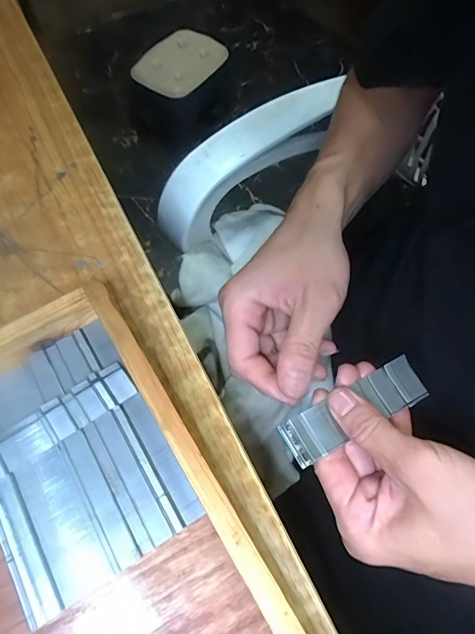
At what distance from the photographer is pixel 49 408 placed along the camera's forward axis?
0.818ft

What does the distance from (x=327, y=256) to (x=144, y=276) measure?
0.418 ft

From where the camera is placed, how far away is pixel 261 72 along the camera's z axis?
1.50 metres

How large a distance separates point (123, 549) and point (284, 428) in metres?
0.11

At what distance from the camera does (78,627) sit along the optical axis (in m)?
0.21

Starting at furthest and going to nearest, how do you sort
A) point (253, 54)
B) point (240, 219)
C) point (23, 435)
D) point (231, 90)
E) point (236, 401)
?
point (253, 54) > point (231, 90) > point (240, 219) > point (236, 401) > point (23, 435)

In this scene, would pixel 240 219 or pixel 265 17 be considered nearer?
pixel 240 219

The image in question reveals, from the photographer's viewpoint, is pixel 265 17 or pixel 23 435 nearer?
pixel 23 435

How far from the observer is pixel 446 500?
0.722 ft

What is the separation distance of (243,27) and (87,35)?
60.8 cm

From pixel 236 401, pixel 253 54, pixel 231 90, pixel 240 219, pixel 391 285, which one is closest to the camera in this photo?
pixel 391 285

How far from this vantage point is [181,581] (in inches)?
8.83

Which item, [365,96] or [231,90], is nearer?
[365,96]

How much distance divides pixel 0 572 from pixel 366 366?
0.808 ft

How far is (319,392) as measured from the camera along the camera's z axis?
28.4 centimetres

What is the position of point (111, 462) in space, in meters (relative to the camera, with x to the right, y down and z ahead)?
(-0.073, 0.084, 0.243)

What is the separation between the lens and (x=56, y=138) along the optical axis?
1.159 ft

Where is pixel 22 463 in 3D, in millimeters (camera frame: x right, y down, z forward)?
(-124, 84, 240)

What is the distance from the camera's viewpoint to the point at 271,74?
1494mm

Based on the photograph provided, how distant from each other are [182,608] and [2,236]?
10.73 inches

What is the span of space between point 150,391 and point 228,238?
0.32m

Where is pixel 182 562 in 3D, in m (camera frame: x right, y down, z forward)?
(-0.030, 0.130, 0.228)

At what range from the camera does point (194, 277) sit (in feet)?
1.57
